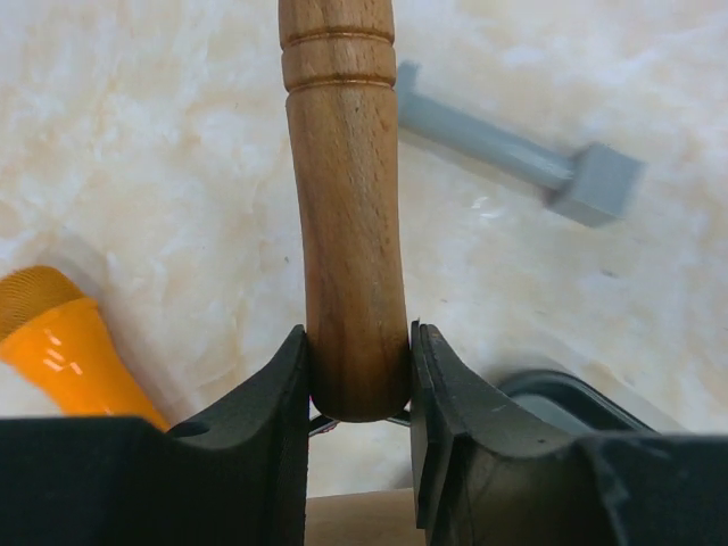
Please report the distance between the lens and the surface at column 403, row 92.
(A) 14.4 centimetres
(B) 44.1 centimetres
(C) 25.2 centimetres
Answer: C
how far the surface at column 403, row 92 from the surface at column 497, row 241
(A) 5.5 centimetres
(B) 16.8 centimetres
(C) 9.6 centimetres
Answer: C
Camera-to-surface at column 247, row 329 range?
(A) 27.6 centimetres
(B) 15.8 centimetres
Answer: A
